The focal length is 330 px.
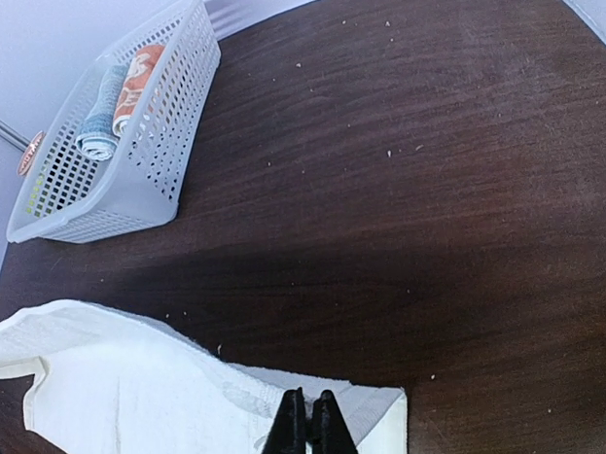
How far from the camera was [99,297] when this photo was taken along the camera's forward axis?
31.8 centimetres

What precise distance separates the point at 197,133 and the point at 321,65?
0.522 feet

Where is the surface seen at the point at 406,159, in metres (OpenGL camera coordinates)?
(0.077, 0.050, -0.234)

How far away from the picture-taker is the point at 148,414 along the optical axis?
0.23 metres

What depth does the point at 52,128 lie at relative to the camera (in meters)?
0.36

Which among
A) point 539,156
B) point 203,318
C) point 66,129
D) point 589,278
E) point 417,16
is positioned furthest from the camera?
point 66,129

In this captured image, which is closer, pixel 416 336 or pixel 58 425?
pixel 416 336

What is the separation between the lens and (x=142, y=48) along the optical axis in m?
0.38

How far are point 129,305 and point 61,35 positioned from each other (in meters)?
0.53

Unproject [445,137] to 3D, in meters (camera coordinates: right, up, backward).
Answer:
(0.108, 0.068, -0.228)

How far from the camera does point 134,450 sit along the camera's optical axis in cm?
21.7

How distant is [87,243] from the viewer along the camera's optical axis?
373 millimetres

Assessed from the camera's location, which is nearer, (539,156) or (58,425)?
(539,156)

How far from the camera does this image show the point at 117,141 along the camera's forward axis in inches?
15.24

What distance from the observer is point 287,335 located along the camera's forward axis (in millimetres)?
215

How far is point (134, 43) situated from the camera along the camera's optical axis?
40.8 centimetres

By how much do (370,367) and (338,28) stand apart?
1.184 ft

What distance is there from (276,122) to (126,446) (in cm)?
33.9

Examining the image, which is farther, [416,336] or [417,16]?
[417,16]

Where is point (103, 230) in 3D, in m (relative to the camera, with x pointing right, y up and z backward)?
(-0.212, -0.004, -0.307)

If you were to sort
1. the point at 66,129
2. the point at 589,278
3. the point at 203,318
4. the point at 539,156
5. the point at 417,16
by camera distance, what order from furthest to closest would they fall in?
the point at 66,129, the point at 417,16, the point at 203,318, the point at 539,156, the point at 589,278

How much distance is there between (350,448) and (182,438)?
214 millimetres

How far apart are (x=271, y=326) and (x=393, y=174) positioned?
0.456 feet
